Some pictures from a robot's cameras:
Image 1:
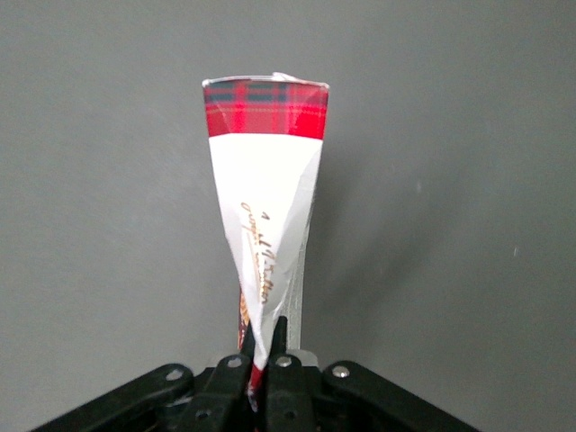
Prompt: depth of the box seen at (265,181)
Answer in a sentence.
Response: It's about 12.4 cm away.

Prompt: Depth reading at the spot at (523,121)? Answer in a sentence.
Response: The depth is 31.2 cm.

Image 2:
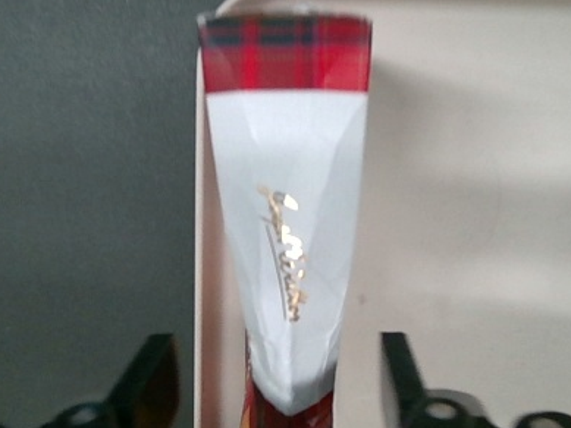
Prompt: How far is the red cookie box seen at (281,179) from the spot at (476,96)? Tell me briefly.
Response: ~12.0 cm

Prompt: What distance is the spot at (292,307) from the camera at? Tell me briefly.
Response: Depth: 14.3 cm.

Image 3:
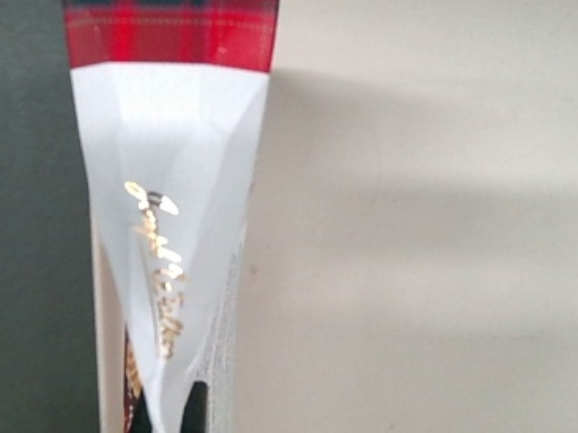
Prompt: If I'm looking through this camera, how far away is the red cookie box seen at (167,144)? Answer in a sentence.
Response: It's 12.3 cm away.

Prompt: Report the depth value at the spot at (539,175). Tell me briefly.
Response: Estimated at 28.2 cm.

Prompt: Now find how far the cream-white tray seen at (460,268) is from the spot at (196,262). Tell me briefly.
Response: Around 18.5 cm.

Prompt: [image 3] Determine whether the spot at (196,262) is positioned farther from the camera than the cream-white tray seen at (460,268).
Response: Nope

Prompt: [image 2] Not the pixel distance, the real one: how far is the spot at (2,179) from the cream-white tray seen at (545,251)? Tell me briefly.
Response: 23.2 cm or so.

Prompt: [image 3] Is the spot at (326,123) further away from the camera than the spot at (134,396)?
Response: Yep

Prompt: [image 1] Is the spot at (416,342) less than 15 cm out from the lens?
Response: Nope

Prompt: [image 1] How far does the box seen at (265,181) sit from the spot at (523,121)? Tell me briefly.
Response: Estimated: 29.7 cm.

